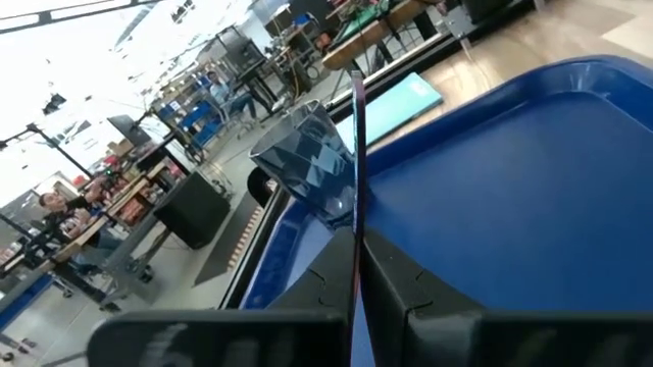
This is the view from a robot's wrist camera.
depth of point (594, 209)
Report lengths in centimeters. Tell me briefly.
The image puts point (594, 209) at a depth of 19 centimetres.
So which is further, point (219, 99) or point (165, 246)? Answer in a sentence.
Depth comparison of point (219, 99) and point (165, 246): the farther is point (219, 99).
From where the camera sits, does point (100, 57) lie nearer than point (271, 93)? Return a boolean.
True
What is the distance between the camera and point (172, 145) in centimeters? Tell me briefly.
The distance between the lens and point (172, 145) is 423 centimetres.
